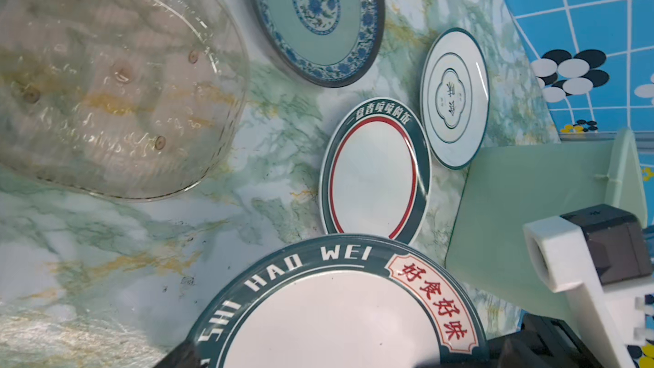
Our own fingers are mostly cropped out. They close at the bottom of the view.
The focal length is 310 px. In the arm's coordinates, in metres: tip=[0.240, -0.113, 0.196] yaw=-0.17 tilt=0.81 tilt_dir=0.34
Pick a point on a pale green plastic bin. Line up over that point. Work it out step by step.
Pale green plastic bin: at (526, 183)
Where the gripper would land: (176, 234)
Error right in the picture ~ 0.403 m
Error up in the picture ~ 0.012 m
Picture right, in the arm's axes = (cos(yaw), sin(yaw)) = (cos(-0.17), sin(-0.17)) = (0.986, -0.169)
Picture up, in the arm's axes = (-sin(yaw), cos(yaw)) = (0.169, 0.986)
Move = error right * picture right + error up * picture up = 0.403 * (0.986, -0.169) + 0.012 * (0.169, 0.986) = (0.399, -0.056) m
Goal = tip + move = (0.240, -0.113) + (0.399, -0.056) = (0.639, -0.169) m
Distance to move = sqrt(0.399**2 + (-0.056)**2) = 0.403 m
Already lined up (within 0.02 m)? 0.403 >= 0.02, so no
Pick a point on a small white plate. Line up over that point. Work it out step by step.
Small white plate: at (455, 94)
Where the gripper would land: (176, 234)
Error right in the picture ~ 0.370 m
Error up in the picture ~ 0.128 m
Picture right, in the arm's axes = (cos(yaw), sin(yaw)) = (cos(-0.17), sin(-0.17)) = (0.986, -0.169)
Picture up, in the arm's axes = (-sin(yaw), cos(yaw)) = (0.169, 0.986)
Move = error right * picture right + error up * picture up = 0.370 * (0.986, -0.169) + 0.128 * (0.169, 0.986) = (0.386, 0.064) m
Goal = tip + move = (0.240, -0.113) + (0.386, 0.064) = (0.626, -0.049) m
Distance to move = sqrt(0.386**2 + 0.064**2) = 0.391 m
Already lined up (within 0.02 m)? 0.391 >= 0.02, so no
